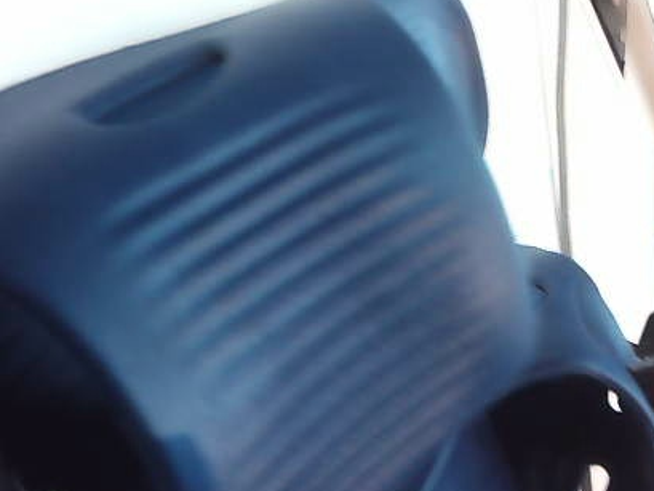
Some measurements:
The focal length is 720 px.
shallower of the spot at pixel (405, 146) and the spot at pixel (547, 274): spot at pixel (405, 146)
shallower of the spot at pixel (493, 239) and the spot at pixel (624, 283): spot at pixel (493, 239)
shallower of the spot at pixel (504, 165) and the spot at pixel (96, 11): spot at pixel (96, 11)
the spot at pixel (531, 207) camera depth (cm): 43.6
